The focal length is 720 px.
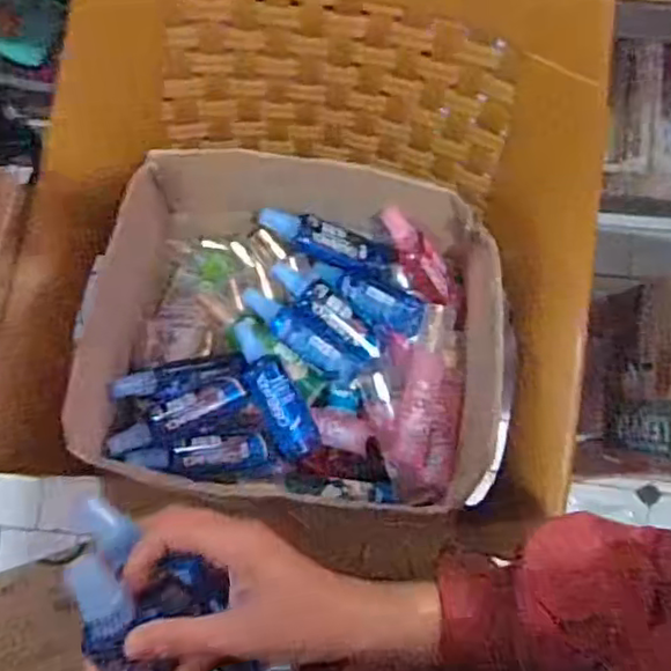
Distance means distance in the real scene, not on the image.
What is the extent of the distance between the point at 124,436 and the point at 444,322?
343mm

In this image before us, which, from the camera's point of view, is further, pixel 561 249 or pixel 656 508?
pixel 656 508

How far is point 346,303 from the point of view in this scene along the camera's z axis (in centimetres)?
76.2

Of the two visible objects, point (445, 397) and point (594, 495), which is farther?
point (594, 495)

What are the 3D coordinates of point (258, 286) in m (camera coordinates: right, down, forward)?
(-0.083, -0.053, 0.775)

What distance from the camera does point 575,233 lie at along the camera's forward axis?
690 mm

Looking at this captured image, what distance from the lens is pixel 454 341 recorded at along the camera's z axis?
75.9cm

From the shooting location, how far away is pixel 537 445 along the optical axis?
748 millimetres

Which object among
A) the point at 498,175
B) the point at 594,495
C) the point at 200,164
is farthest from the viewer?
the point at 594,495

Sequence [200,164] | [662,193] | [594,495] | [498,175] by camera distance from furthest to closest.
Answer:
[594,495]
[662,193]
[200,164]
[498,175]

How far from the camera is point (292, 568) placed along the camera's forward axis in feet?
1.282

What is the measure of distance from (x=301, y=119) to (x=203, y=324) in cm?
24.3

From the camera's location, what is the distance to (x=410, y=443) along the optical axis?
2.351ft

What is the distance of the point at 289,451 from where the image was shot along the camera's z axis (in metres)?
0.713

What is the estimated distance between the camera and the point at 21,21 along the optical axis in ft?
3.670

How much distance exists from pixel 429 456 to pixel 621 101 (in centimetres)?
72.9

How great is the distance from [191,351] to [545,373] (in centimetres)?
37.8

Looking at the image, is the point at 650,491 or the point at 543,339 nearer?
the point at 543,339

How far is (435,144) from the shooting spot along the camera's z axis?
0.708 meters

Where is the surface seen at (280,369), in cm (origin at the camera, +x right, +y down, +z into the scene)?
(-5.6, 3.5, 73.3)

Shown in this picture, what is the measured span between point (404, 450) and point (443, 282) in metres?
0.179

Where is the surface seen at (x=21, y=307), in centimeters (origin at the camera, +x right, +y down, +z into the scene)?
(-32.6, -2.9, 74.3)

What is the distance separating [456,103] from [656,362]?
34.8cm
